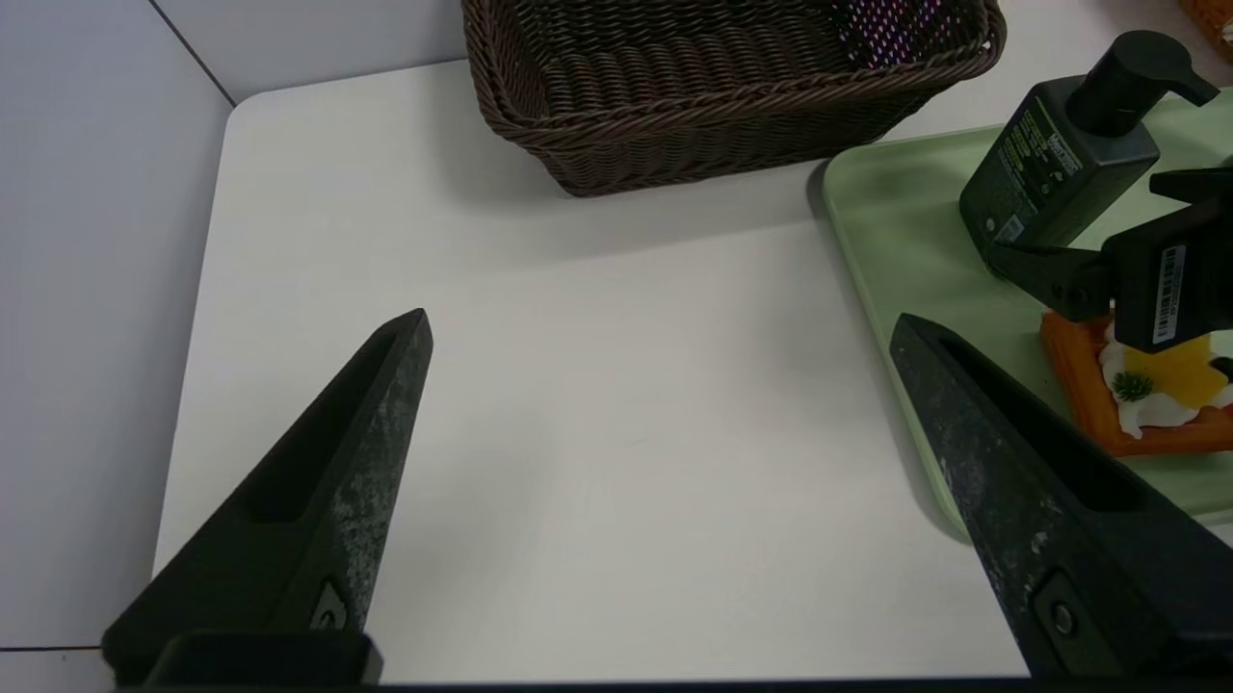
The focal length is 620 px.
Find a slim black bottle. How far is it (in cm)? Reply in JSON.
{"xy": [1072, 152], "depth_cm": 30.3}
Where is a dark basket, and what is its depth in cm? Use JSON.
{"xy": [640, 88], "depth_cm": 46.0}
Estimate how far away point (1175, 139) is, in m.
0.419
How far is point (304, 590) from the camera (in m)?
0.070
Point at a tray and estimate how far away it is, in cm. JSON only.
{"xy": [892, 184], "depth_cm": 41.7}
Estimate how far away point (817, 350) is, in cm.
37.0
